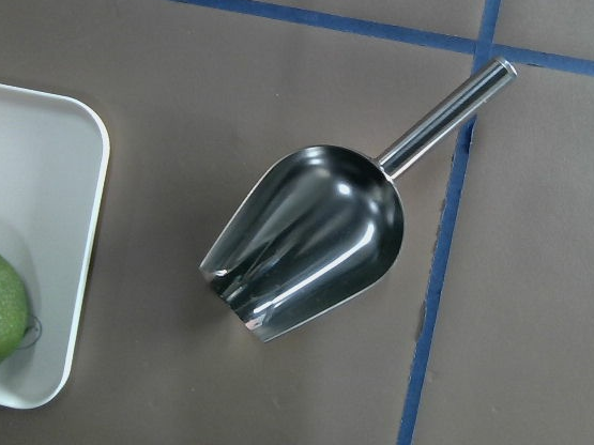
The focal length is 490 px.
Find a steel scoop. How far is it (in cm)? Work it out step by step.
Pixel: (315, 233)
Opposite edges: (235, 312), (472, 75)
Span in the image = √((472 - 235)² + (312 - 75)²) = 335 px
Actual span ≈ 21.8 cm
Distance = focal length × actual span / span in the image = 490 × 21.8 / 335 = 31.9 cm
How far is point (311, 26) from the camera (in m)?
0.34
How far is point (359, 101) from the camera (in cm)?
34.3
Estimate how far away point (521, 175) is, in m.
0.34
